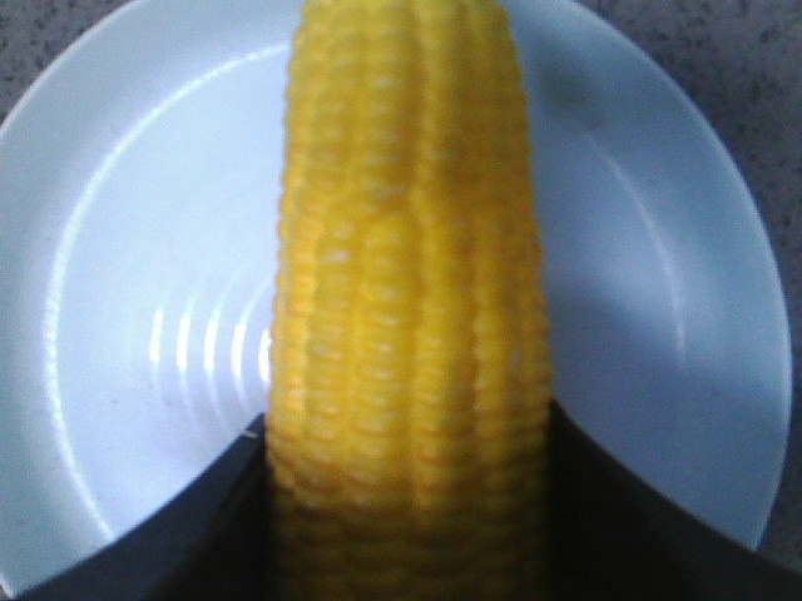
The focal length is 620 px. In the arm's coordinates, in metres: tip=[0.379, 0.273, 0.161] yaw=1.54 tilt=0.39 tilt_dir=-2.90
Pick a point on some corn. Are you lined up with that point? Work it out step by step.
Corn: pixel (410, 391)
Where the gripper would land: (412, 455)
Error right in the picture ~ 0.003 m
Error up in the picture ~ 0.016 m
Picture right, in the arm's axes = (cos(yaw), sin(yaw)) = (cos(1.54), sin(1.54)) = (0.031, 1.000)
Picture up, in the arm's axes = (-sin(yaw), cos(yaw)) = (-1.000, 0.031)
Move = error right * picture right + error up * picture up = 0.003 * (0.031, 1.000) + 0.016 * (-1.000, 0.031) = (-0.016, 0.003) m
Target = tip + move = (0.379, 0.273) + (-0.016, 0.003) = (0.363, 0.276) m
Length of the move = sqrt((-0.016)**2 + 0.003**2) = 0.016 m
Lined up (within 0.02 m)? 0.016 < 0.02, so yes
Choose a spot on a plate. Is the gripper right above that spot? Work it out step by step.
Plate: pixel (140, 149)
Where the gripper would land: (412, 455)
Error right in the picture ~ -0.066 m
Error up in the picture ~ 0.067 m
Picture right, in the arm's axes = (cos(yaw), sin(yaw)) = (cos(1.54), sin(1.54)) = (0.031, 1.000)
Picture up, in the arm's axes = (-sin(yaw), cos(yaw)) = (-1.000, 0.031)
Move = error right * picture right + error up * picture up = -0.066 * (0.031, 1.000) + 0.067 * (-1.000, 0.031) = (-0.069, -0.064) m
Target = tip + move = (0.379, 0.273) + (-0.069, -0.064) = (0.310, 0.209) m
Length of the move = sqrt((-0.069)**2 + (-0.064)**2) = 0.094 m
Lined up (within 0.02 m)? 0.094 >= 0.02, so no
